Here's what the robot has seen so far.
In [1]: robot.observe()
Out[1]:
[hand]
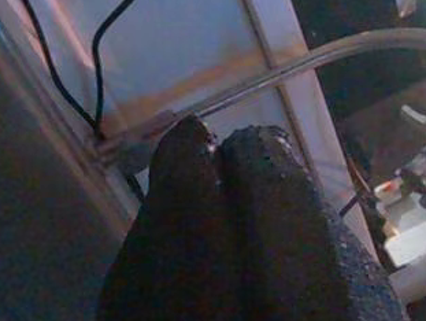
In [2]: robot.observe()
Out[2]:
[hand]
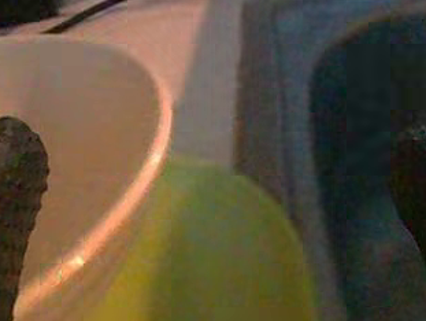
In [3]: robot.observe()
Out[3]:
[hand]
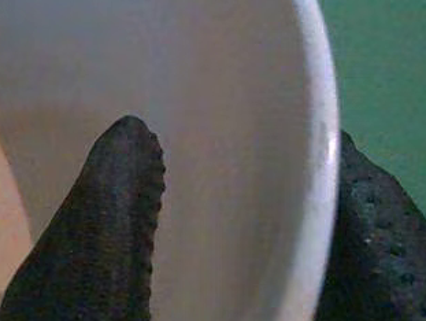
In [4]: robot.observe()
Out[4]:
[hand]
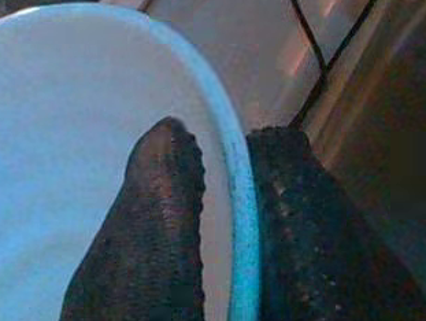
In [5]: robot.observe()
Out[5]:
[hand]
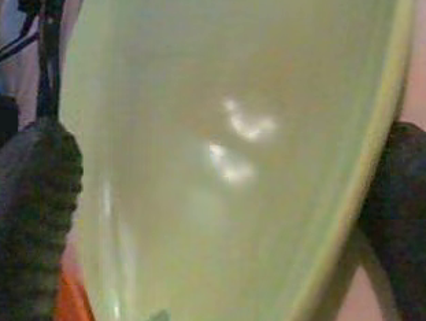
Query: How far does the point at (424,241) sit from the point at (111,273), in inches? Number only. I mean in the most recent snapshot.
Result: 5.6
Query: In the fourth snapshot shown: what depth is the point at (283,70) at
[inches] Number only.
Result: 22.7
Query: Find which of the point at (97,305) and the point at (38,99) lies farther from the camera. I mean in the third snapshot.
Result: point at (38,99)
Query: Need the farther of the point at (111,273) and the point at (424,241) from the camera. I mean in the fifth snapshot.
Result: point at (111,273)
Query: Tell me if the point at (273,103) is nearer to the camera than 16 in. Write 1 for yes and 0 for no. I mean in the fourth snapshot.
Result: 0
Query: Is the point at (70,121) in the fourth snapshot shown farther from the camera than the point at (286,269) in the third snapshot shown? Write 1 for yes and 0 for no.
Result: 1
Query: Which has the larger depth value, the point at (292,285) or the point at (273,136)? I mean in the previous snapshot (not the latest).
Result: point at (273,136)
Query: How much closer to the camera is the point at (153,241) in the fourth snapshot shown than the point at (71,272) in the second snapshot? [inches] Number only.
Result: 1.5
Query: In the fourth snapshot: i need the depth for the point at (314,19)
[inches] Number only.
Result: 23.0
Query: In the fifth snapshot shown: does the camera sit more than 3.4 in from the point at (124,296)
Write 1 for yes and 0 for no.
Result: 1
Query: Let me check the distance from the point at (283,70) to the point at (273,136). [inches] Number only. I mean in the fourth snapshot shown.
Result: 19.8
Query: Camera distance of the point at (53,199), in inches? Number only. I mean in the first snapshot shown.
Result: 19.6
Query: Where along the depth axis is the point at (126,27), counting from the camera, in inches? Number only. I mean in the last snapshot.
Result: 9.6
